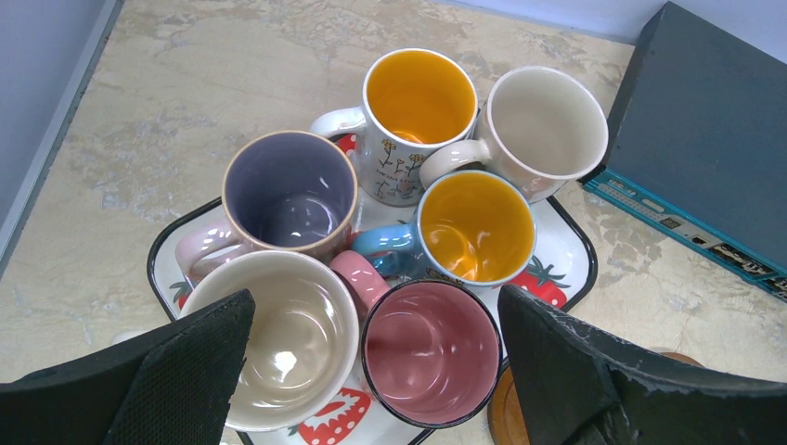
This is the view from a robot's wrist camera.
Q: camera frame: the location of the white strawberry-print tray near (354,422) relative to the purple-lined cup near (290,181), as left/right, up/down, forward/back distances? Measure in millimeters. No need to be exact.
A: right: 52 mm, down: 196 mm, back: 3 mm
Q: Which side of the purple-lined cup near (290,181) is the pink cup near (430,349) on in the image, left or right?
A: right
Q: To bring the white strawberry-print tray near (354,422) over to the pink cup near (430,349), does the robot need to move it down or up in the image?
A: up
